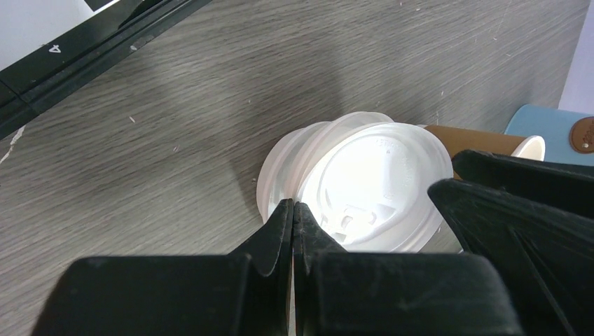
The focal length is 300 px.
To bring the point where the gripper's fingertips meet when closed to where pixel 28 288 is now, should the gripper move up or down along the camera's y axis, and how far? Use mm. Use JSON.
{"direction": "down", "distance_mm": 37}

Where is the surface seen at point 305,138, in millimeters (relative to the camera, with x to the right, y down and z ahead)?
(5, -19, 184)

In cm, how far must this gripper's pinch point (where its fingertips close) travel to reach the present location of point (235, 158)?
5.2

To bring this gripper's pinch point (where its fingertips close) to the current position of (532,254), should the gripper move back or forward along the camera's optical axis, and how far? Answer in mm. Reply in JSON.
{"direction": "back", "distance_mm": 25}

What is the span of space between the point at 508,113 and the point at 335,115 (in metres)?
0.323

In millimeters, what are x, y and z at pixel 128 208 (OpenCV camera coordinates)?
(-85, 20, 152)

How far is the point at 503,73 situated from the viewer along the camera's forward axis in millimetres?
355

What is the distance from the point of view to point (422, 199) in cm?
17.4

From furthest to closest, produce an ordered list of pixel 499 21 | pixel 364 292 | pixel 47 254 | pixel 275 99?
pixel 499 21, pixel 275 99, pixel 47 254, pixel 364 292

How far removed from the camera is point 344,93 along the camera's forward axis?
0.214 meters

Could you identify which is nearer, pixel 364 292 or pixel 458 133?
pixel 364 292

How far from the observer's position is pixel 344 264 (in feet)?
0.111

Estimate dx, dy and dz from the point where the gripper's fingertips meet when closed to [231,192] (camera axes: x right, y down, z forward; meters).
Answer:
(-0.038, -0.004, 0.037)

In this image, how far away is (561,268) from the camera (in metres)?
0.119

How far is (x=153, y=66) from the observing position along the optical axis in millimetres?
137

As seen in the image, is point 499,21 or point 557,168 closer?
point 557,168

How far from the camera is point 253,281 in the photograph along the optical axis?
41 millimetres

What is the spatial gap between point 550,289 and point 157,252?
19.0 centimetres

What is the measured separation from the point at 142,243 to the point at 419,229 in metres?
0.157

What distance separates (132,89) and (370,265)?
0.139 m

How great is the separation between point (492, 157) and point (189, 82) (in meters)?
0.163

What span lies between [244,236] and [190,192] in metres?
0.053

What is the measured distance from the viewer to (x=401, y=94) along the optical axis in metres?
0.252

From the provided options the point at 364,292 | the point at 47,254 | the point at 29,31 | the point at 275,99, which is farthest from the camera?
the point at 275,99

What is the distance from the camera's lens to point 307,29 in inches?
7.00

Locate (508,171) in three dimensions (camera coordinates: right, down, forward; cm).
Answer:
(11.2, 0.1, 15.8)

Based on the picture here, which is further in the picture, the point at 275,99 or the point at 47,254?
the point at 275,99
